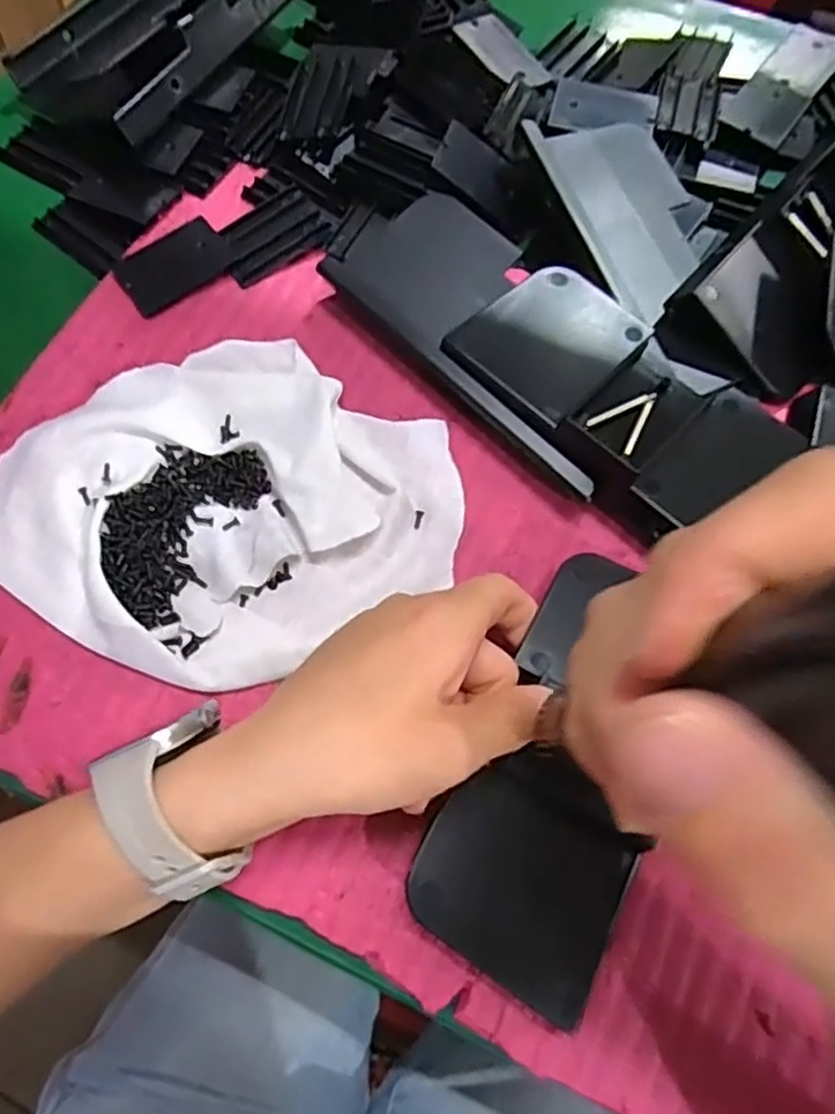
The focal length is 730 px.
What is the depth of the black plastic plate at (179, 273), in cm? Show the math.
Edges: (125, 294), (222, 237)
Real span: about 5.7 cm
Span in pixels = sqrt((222 - 125)^2 + (294 - 237)^2) = 113 px
Distance = focal length * real span / span in pixels = 730 * 5.7 / 113 = 36.8 cm
